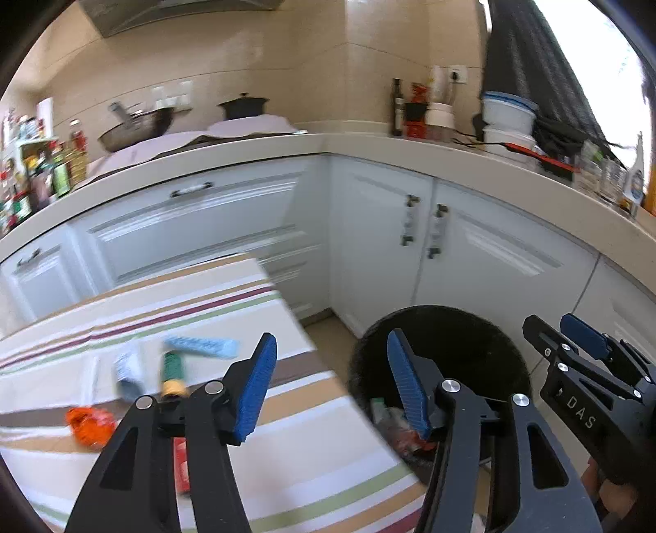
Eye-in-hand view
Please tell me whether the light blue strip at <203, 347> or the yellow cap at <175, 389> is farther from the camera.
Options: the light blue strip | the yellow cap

the light blue strip

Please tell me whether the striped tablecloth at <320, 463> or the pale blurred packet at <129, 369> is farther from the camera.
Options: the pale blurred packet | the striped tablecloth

the pale blurred packet

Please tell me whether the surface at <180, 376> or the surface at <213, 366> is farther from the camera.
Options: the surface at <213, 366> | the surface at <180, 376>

the surface at <213, 366>

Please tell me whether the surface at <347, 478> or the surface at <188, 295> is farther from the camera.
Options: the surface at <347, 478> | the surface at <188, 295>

the surface at <188, 295>

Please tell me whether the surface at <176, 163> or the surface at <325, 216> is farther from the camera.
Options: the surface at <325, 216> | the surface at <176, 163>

the surface at <325, 216>

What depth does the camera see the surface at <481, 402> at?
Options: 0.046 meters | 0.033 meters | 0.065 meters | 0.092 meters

0.065 meters

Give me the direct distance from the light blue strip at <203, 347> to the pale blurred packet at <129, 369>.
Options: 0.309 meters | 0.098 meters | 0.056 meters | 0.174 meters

0.098 meters

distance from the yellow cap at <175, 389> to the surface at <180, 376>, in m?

0.017 meters

